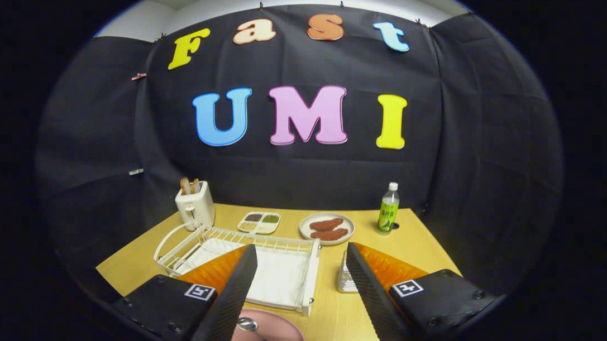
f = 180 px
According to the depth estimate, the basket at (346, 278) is 32.3 centimeters from the camera.
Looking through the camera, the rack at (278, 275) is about 39.5 centimeters away.
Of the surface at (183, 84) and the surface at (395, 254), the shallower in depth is the surface at (395, 254).
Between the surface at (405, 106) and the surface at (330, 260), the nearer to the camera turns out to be the surface at (330, 260).
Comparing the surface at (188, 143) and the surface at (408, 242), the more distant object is the surface at (188, 143).
